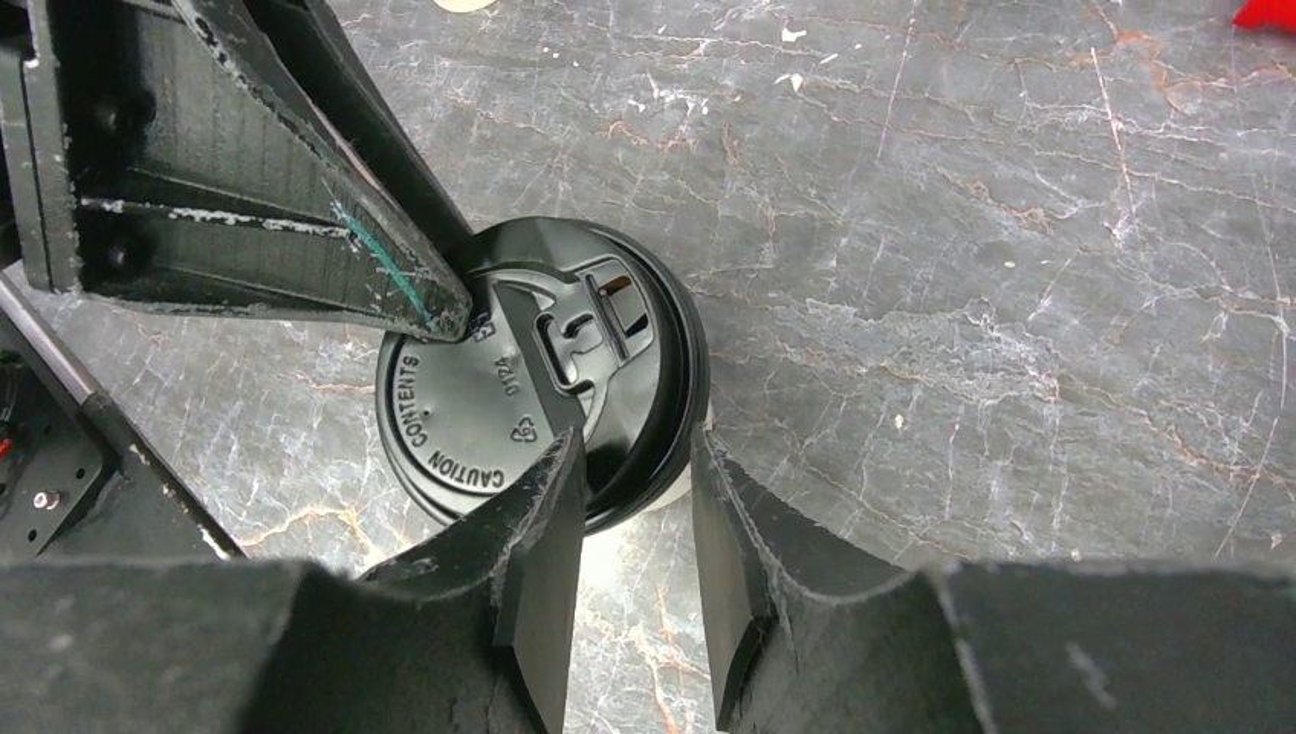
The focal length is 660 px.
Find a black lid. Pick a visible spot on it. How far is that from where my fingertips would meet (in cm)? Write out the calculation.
Where the fingertips would meet: pixel (637, 443), depth ≈ 15.0 cm
Black lid: pixel (583, 350), depth ≈ 16.3 cm
Ahead = object depth − fingertip depth = 16.3 − 15.0 = 1.3 cm
Right of the fingertips ≈ -1.4 cm
Down from the fingertips ≈ -2.1 cm
Distance = √(ahead² + right² + down²) = √(1.3² + (-1.4)² + (-2.1)²) = 2.8 cm
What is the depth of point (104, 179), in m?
0.128
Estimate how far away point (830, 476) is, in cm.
25.3
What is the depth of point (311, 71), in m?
0.157
